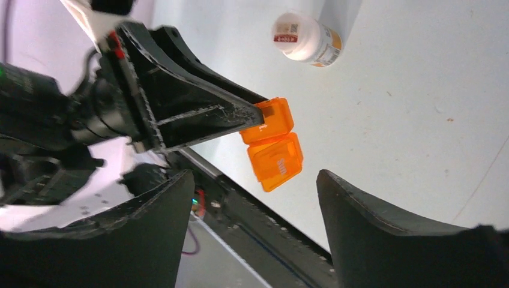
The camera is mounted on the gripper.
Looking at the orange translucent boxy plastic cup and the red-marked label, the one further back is the red-marked label.
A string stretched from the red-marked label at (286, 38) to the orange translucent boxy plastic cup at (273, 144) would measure 0.144 m.
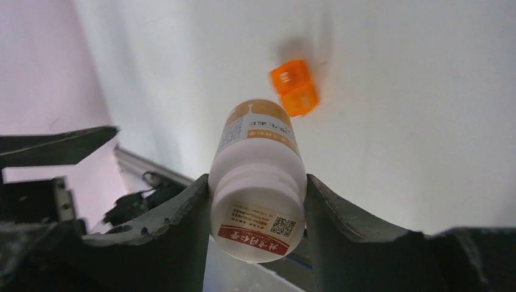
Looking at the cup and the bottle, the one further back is the cup.
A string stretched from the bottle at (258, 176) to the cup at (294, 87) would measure 0.202 m.
